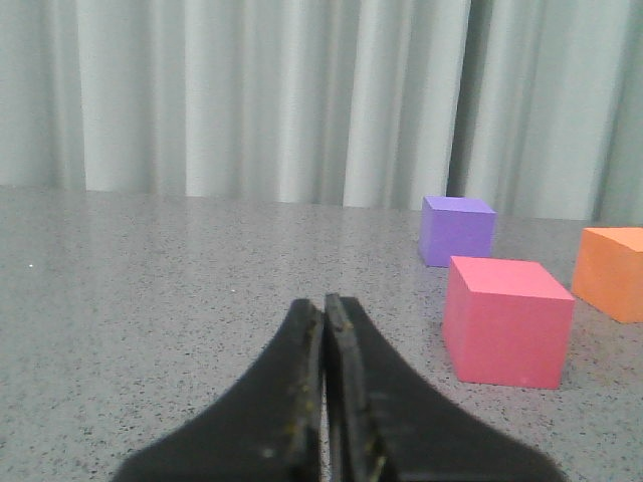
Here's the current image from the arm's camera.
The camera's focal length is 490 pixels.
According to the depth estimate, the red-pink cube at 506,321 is 291 mm from the camera.
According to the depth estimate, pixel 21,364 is 295 mm from the camera.
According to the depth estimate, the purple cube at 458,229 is 480 mm from the camera.
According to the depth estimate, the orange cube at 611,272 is 403 mm from the camera.
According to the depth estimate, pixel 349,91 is 694 mm from the camera.
